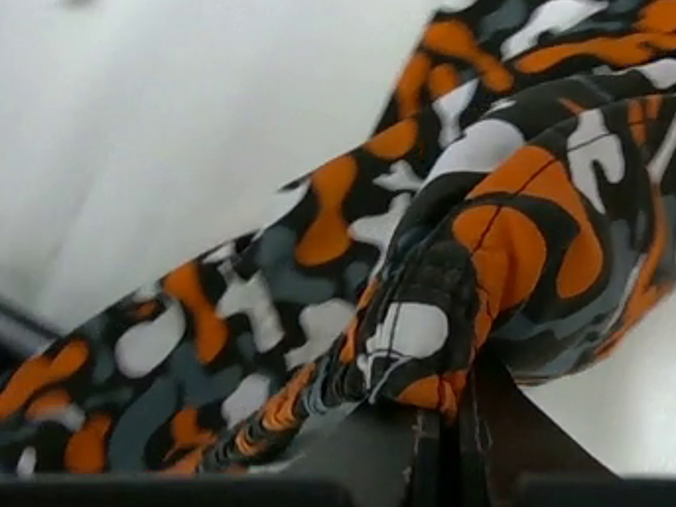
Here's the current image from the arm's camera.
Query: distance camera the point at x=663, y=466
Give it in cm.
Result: Approximately 36.5 centimetres
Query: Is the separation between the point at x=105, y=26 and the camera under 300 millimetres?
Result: No
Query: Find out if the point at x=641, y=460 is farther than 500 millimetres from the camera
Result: No
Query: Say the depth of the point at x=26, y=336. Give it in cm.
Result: Approximately 49.3 centimetres
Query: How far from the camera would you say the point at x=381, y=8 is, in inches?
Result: Approximately 17.8 inches
